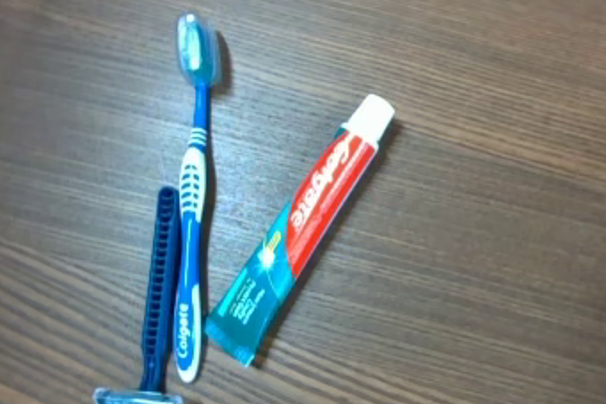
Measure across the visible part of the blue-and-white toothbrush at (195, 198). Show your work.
Actual size: about 18.4 cm
Opposite edges: (194, 378), (198, 17)
Apparent size = sqrt((198 - 194)^2 + (378 - 17)^2) = 361 px
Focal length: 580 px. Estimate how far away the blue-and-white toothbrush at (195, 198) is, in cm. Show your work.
Distance from the camera = focal length * actual size / apparent size = 580 * 18.4 / 361 = 29.6 cm
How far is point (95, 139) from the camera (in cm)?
31.7
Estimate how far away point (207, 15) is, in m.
0.322
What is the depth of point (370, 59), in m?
0.307
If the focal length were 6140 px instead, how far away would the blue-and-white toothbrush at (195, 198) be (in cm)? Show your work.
Distance from the camera = focal length * actual size / apparent size = 6140 * 18.4 / 361 = 313.0 cm
